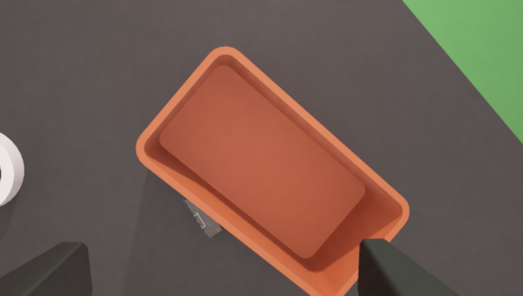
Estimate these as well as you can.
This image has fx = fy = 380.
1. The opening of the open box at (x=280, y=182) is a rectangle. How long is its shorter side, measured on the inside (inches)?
5.1 inches
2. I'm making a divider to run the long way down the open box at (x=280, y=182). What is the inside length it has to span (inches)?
10.1 inches
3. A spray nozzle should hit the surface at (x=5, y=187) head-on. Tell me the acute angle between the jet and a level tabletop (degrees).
90°
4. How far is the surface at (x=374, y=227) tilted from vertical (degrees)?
0°
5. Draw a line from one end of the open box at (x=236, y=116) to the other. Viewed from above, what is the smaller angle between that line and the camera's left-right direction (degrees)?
41°
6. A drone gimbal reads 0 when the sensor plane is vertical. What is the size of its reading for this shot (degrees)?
80°
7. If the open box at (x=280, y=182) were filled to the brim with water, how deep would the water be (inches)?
4.1 inches
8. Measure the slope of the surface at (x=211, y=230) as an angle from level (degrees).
0°
